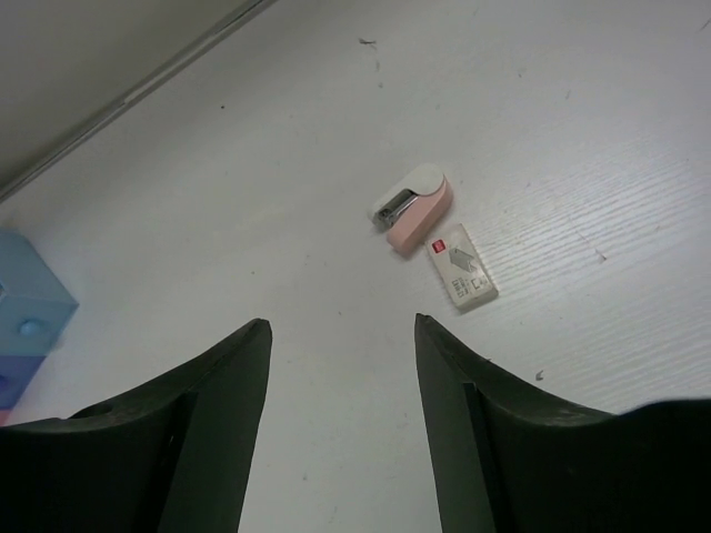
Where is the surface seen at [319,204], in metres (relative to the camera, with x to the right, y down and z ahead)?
(-0.034, -0.057, 0.388)

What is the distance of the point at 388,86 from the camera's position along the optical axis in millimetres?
386

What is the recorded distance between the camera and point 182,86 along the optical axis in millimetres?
500

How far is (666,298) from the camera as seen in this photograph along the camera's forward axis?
270 millimetres

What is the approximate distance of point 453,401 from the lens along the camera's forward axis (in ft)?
0.298

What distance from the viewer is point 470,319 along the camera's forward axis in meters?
0.315

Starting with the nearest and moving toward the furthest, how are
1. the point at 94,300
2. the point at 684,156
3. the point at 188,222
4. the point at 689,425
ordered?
1. the point at 689,425
2. the point at 684,156
3. the point at 188,222
4. the point at 94,300

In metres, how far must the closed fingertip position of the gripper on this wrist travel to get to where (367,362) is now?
0.197

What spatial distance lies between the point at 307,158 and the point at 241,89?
0.128m

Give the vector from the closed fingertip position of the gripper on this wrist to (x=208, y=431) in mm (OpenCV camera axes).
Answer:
(-25, 13, -61)

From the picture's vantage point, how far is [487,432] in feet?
0.222

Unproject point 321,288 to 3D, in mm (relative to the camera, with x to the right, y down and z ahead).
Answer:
(-30, 16, 369)

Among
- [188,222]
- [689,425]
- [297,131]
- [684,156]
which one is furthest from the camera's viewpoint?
[188,222]

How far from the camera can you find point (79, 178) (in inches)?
21.38

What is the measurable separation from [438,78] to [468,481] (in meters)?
0.354

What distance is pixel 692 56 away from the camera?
29.3 centimetres

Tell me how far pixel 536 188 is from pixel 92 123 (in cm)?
55.6

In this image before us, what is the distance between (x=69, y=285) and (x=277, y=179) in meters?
0.294

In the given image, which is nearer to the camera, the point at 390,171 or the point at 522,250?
the point at 522,250

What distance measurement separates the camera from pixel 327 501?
0.328 meters

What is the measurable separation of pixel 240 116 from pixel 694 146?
38.8 cm

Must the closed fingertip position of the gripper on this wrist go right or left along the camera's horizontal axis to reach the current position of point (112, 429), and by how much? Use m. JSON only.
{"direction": "left", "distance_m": 0.027}

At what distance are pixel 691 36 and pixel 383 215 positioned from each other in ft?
0.795

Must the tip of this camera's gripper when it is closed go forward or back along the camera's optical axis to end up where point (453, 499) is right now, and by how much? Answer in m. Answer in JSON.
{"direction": "back", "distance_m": 0.057}

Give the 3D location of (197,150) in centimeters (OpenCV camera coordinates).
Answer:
(-17.1, -12.7, 46.6)

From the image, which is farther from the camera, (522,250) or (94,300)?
(94,300)

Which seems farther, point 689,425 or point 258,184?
point 258,184
